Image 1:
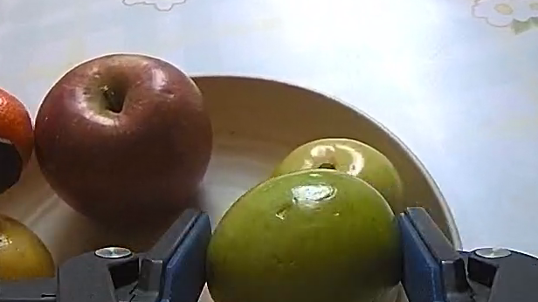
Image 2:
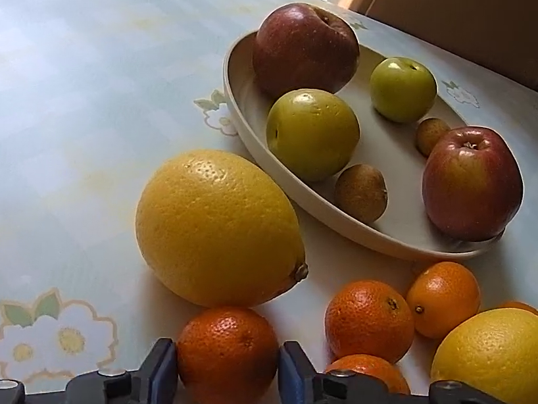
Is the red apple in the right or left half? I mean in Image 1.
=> left
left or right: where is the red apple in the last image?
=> right
